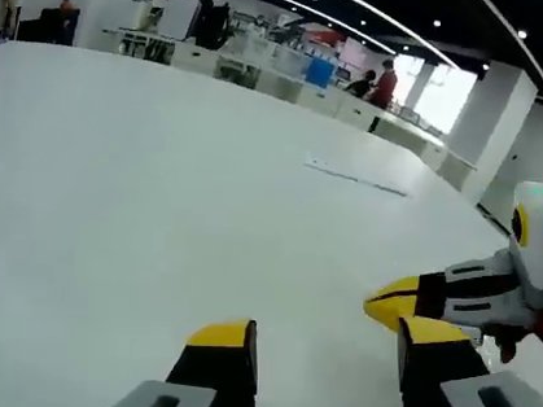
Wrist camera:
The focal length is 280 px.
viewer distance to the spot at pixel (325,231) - 366mm
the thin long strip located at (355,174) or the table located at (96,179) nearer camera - the table
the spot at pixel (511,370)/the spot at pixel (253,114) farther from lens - the spot at pixel (253,114)
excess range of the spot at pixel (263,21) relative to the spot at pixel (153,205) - 4974mm
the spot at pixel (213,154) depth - 441mm
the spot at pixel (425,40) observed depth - 4292mm
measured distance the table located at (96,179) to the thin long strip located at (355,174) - 521mm
